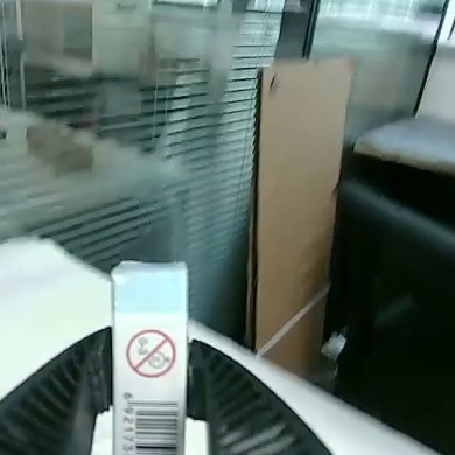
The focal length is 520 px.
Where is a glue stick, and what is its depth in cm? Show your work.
Location: (148, 452)
Opposite edges: (113, 403), (186, 403)
Size in the image = 186 − 113 = 73 px
Physical size ≈ 1.8 cm
Distance from the camera = focal length × physical size / size in the image = 520 × 1.8 / 73 = 12.8 cm
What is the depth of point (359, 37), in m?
1.449
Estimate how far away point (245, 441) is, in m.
0.096
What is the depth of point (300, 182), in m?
1.391
